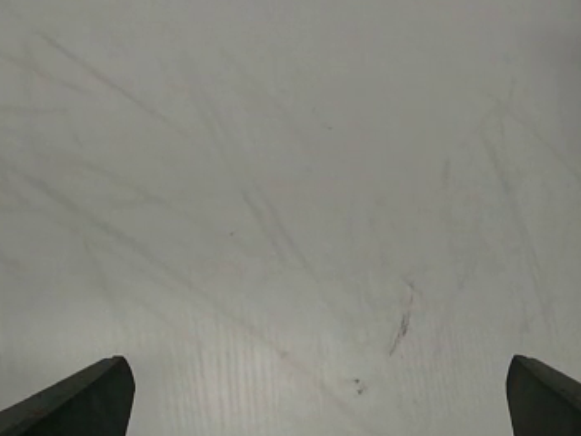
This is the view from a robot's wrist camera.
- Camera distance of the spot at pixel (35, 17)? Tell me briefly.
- Around 34.5 cm.
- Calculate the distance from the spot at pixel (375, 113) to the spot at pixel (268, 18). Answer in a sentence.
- The distance is about 8.4 cm.
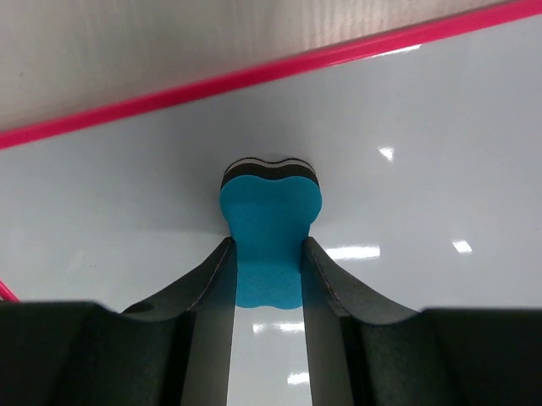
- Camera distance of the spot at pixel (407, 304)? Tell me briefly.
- Around 19.3 cm.
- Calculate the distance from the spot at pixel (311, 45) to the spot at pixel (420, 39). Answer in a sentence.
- The distance is about 3.9 cm.
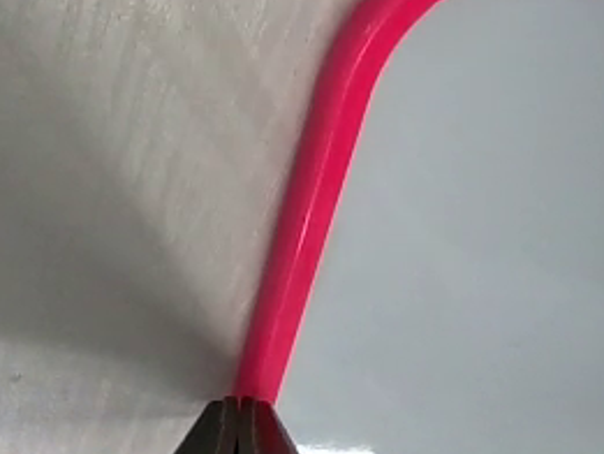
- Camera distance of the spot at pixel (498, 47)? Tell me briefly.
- Around 13.5 cm.
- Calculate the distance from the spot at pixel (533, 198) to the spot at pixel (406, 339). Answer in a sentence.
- The distance is about 3.2 cm.
